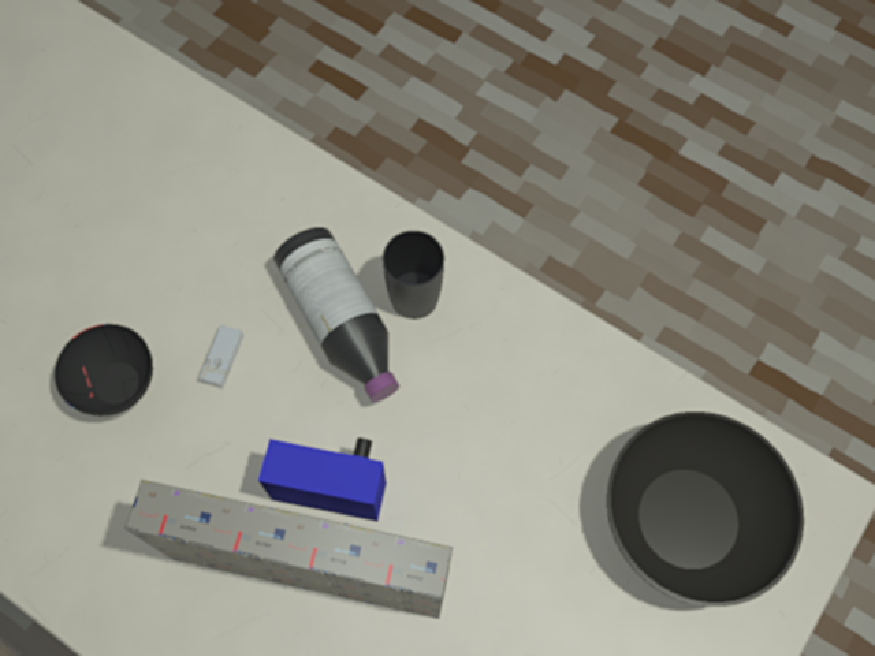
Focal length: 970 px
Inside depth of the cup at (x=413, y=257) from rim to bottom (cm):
7.8 cm
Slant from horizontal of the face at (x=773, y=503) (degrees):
56 degrees
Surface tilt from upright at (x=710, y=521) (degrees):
90 degrees
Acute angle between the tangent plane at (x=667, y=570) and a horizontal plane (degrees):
44 degrees
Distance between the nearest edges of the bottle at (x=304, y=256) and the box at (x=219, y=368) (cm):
5.8 cm
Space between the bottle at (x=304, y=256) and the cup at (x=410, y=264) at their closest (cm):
1.7 cm
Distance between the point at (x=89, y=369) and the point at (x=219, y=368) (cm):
12.1 cm
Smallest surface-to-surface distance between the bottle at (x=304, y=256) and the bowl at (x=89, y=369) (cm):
13.7 cm
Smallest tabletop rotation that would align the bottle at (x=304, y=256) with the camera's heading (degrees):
31 degrees
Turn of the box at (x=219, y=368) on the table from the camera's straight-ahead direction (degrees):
15 degrees
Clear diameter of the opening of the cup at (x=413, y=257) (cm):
5.3 cm
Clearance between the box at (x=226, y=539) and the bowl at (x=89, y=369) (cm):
10.2 cm
